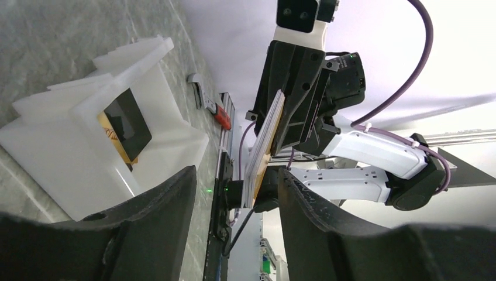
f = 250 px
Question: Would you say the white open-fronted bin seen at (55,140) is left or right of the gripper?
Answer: Left.

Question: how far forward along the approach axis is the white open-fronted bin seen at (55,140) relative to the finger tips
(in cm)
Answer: About 1.3cm.

